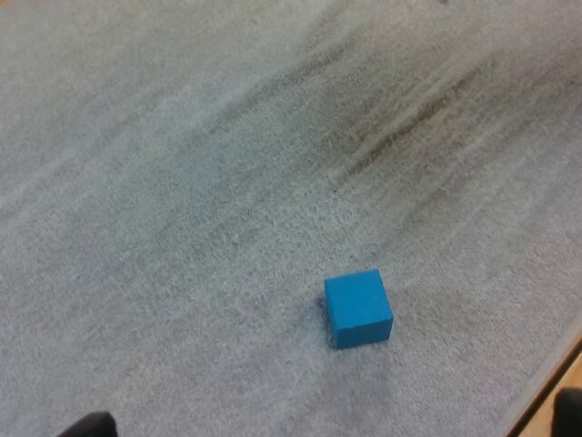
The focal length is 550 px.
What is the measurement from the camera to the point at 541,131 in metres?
0.52

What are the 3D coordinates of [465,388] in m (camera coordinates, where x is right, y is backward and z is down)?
(0.115, -0.393, 0.113)

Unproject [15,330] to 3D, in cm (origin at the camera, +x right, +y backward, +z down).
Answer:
(-21.8, -42.4, 7.7)

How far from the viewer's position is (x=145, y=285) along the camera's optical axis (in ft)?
1.45

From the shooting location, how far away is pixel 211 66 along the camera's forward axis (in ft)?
1.91

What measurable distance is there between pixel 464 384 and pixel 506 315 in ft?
0.21

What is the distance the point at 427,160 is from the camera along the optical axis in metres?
0.50

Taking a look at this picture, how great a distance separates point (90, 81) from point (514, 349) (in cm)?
47.3

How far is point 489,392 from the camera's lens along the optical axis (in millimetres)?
391

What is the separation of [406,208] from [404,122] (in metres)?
0.10

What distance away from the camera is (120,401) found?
39.4 centimetres

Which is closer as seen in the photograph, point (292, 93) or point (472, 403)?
point (472, 403)

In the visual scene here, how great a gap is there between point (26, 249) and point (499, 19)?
529 millimetres

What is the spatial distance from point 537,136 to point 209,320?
34.0 centimetres

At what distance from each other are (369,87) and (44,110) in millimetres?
324

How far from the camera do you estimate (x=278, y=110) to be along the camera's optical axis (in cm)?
54.5

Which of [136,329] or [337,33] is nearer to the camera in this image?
[136,329]

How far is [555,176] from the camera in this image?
48.9cm

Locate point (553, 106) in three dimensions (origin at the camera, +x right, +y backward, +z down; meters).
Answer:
(0.241, -0.535, -0.117)

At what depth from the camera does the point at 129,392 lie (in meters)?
0.40
